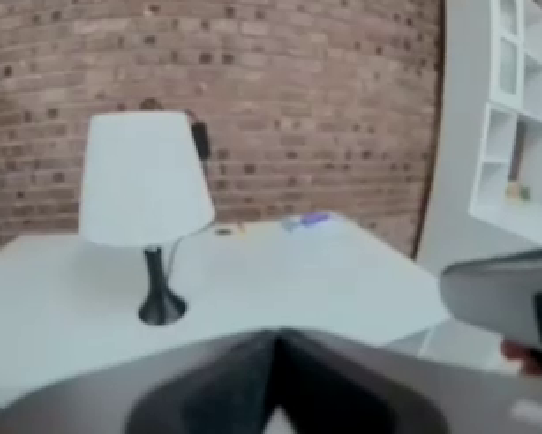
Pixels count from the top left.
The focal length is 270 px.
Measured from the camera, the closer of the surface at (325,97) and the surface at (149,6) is the surface at (149,6).
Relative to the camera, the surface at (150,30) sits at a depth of seventy-five centimetres.
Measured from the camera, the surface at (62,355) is thirty-six centimetres away.
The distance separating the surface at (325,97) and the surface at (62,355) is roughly one hundred twelve centimetres.
